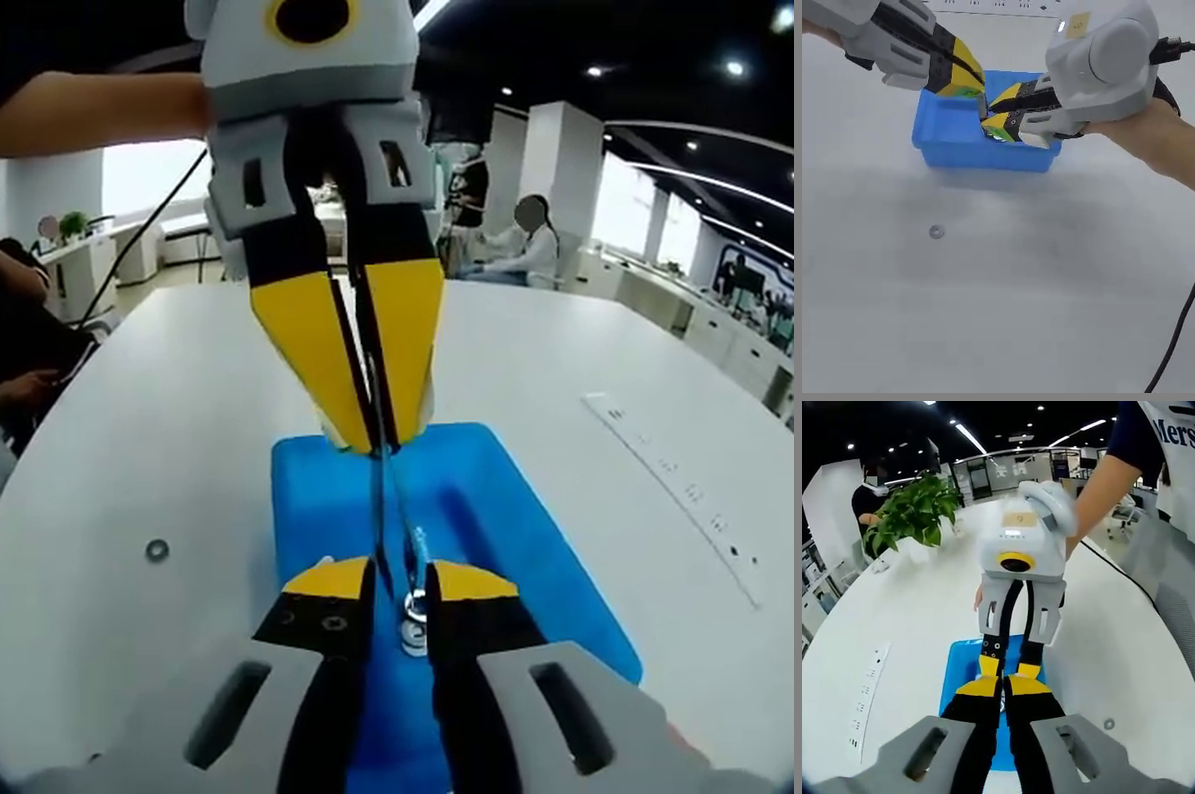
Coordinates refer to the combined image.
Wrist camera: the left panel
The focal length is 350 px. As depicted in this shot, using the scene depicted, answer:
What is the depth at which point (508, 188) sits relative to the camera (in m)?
3.75

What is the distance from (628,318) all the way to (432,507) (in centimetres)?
81.0

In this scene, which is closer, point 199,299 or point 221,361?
point 221,361

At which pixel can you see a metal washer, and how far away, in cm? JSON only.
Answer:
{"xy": [415, 628], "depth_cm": 13.8}

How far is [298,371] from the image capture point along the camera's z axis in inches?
3.17

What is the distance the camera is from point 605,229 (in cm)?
389.6

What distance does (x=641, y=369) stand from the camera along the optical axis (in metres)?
0.45

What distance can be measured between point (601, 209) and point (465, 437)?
17.161 feet

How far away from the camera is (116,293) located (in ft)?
9.11

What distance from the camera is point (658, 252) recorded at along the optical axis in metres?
4.26

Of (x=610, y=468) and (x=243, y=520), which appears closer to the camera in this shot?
(x=243, y=520)

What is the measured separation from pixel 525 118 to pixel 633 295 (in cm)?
297.4

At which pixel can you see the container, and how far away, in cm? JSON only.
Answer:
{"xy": [517, 548], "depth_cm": 16.0}

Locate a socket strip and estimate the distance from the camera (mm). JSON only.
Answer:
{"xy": [684, 479], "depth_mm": 244}

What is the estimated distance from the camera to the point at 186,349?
13.76 inches

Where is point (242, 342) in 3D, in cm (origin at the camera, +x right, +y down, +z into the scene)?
(-17.8, -6.2, 37.3)

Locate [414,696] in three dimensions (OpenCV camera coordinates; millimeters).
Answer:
(7, 130, 111)

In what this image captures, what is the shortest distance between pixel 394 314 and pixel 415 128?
0.08 meters

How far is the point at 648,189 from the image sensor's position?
368.1 centimetres

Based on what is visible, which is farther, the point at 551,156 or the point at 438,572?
the point at 551,156
